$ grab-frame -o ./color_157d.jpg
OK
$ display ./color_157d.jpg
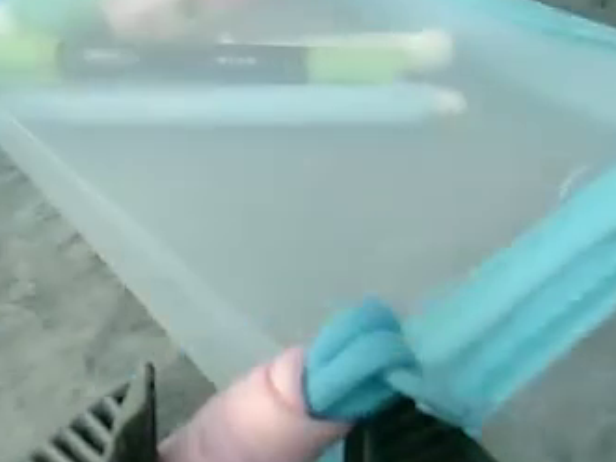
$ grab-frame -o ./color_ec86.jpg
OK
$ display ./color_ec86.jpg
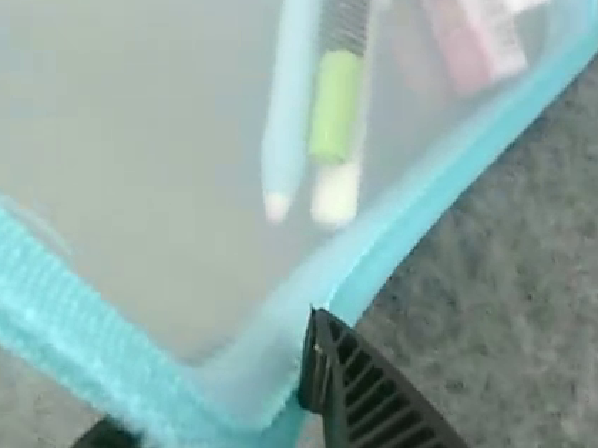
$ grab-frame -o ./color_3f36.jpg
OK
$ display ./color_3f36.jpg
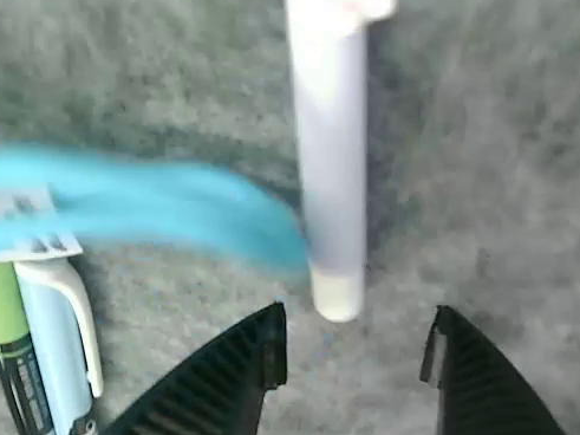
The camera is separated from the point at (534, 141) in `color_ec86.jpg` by 21.2cm.
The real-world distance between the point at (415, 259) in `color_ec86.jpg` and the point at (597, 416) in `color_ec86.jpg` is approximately 8.3cm.
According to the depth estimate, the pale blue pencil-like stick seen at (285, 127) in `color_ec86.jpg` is 19.2cm from the camera.
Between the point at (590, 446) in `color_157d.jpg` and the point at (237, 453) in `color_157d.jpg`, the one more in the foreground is the point at (237, 453) in `color_157d.jpg`.
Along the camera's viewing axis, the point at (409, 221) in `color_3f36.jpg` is 11.4cm out.
